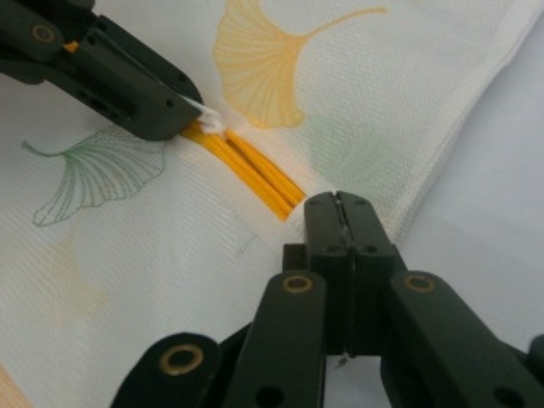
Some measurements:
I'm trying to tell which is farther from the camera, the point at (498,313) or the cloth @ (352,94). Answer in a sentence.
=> Comparing the point at (498,313) with the cloth @ (352,94), the object at greater depth is the cloth @ (352,94).
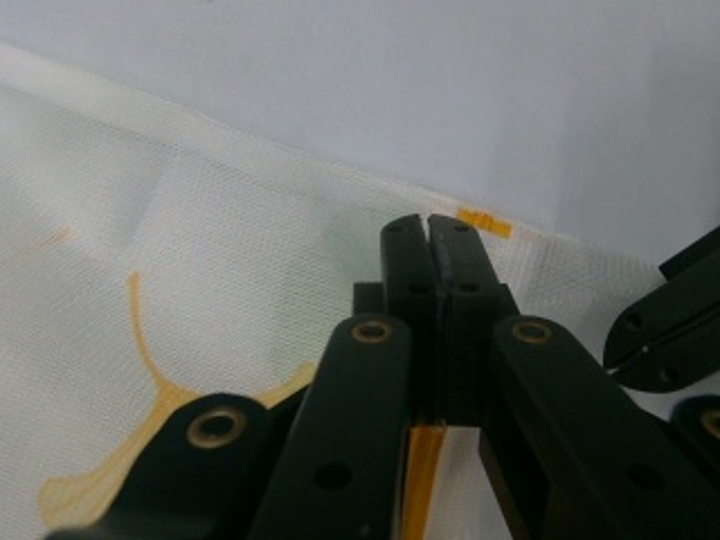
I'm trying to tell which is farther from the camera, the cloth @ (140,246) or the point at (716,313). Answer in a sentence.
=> Comparing the cloth @ (140,246) with the point at (716,313), the object at greater depth is the cloth @ (140,246).
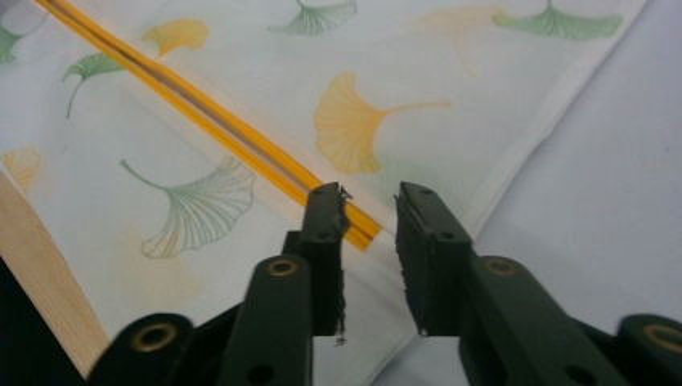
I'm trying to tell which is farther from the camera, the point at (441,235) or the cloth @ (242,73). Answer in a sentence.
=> Comparing the point at (441,235) with the cloth @ (242,73), the object at greater depth is the cloth @ (242,73).
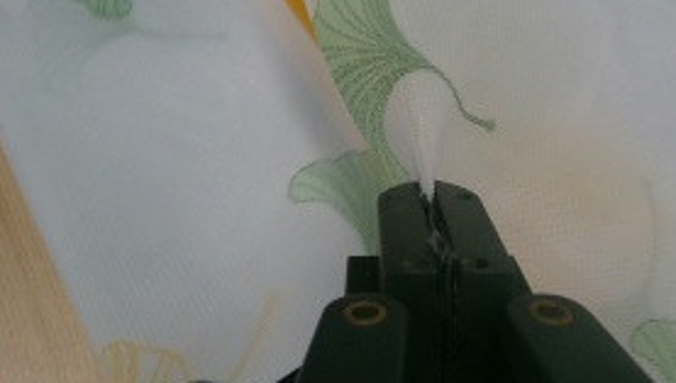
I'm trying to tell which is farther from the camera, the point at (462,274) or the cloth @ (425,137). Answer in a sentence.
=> Comparing the point at (462,274) with the cloth @ (425,137), the object at greater depth is the cloth @ (425,137).
